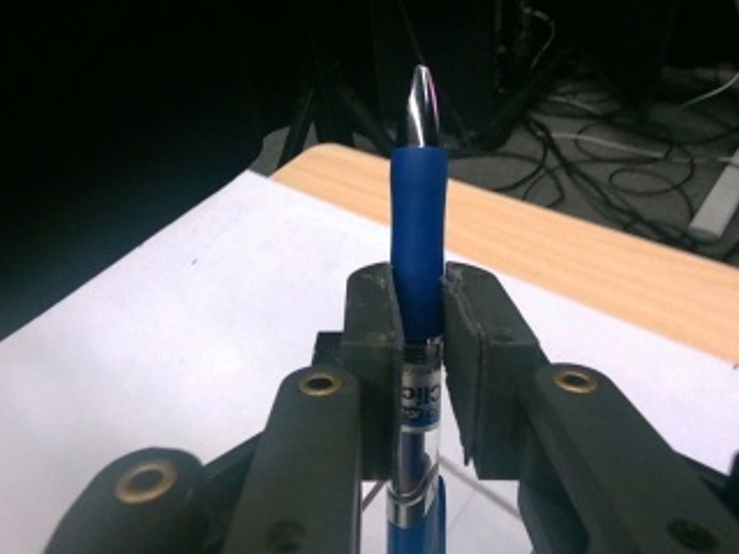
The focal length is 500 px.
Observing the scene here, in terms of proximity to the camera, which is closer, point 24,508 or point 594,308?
point 24,508

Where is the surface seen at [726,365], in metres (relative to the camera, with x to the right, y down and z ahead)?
(0.187, 0.047, 0.260)

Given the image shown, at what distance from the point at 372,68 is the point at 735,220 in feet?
3.486

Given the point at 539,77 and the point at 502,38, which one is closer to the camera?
the point at 502,38

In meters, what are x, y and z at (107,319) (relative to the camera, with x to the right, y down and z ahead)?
(-0.187, 0.031, 0.359)

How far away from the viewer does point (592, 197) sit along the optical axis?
1347 millimetres

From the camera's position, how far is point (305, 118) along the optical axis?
1350 mm

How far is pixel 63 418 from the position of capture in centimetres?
30.3

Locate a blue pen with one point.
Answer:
(419,220)

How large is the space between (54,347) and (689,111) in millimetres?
1824

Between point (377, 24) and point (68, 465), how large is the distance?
1403mm

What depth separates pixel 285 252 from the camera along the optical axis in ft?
1.251

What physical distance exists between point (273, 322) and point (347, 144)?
1.228 m

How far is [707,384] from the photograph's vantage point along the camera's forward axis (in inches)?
9.99

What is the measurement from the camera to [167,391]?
1.002 ft

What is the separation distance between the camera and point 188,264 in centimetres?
38.8

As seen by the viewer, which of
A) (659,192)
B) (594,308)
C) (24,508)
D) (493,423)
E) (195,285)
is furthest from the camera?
(659,192)

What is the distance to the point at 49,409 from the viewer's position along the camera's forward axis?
30.9 centimetres
